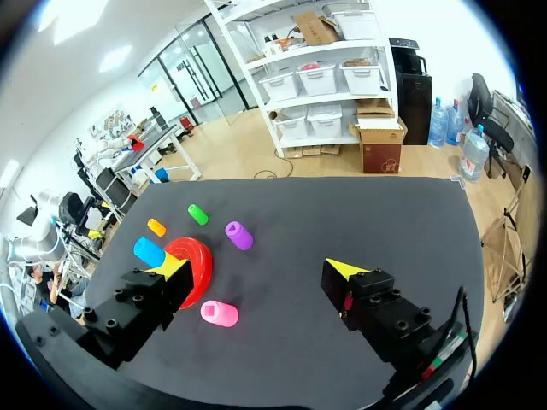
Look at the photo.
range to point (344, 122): 1.469 m
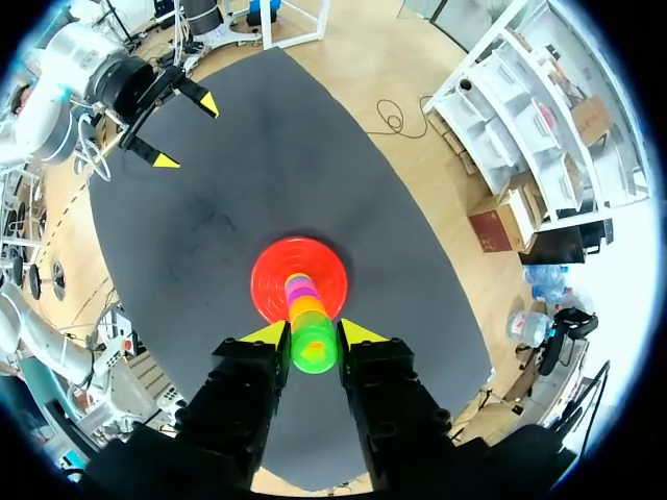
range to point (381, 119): 1.244 m
